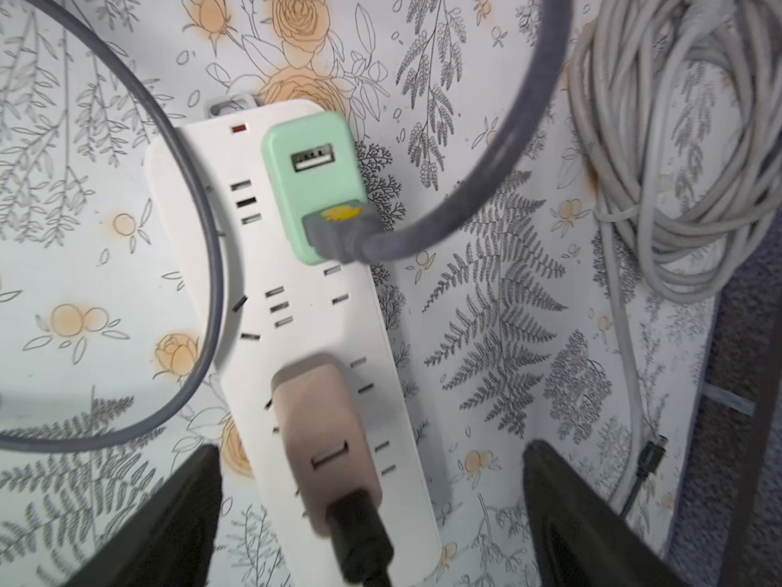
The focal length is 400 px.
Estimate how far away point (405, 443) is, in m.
0.191
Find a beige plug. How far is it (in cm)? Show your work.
Position in the image: (313, 402)
Endpoints: (288, 457), (364, 432)
Apparent size = sqrt((364 - 288)^2 + (457 - 432)^2) = 80 px
Real size: about 2.5 cm
Distance from the camera = focal length * real size / apparent size = 400 * 2.5 / 80 = 12.5 cm
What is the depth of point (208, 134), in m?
0.147
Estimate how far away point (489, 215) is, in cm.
22.7
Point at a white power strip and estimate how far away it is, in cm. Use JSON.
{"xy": [301, 311], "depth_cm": 16.6}
